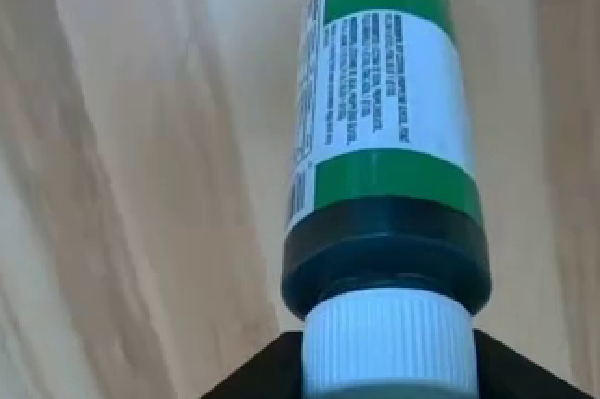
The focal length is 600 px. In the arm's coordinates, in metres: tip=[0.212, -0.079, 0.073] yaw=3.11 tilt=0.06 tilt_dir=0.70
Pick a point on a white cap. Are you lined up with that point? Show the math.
White cap: at (387, 336)
Going straight down, the gripper lands at: (386, 361)
Gap right in the picture ≈ -0.001 m
Gap up in the picture ≈ 0.017 m
Picture right, in the arm's axes = (cos(yaw), sin(yaw)) = (cos(3.11), sin(3.11)) = (-1.000, 0.032)
Picture up, in the arm's axes = (-sin(yaw), cos(yaw)) = (-0.032, -1.000)
Move = gap right · picture right + gap up · picture up = -0.001 · (-1.000, 0.032) + 0.017 · (-0.032, -1.000) = (0.000, -0.017) m
Target = tip + move = (0.212, -0.079) + (0.000, -0.017) = (0.212, -0.096) m
Length of the move = √(0.000² + (-0.017)²) = 0.017 m
Lined up (within 0.02 m)? 0.017 < 0.02, so yes
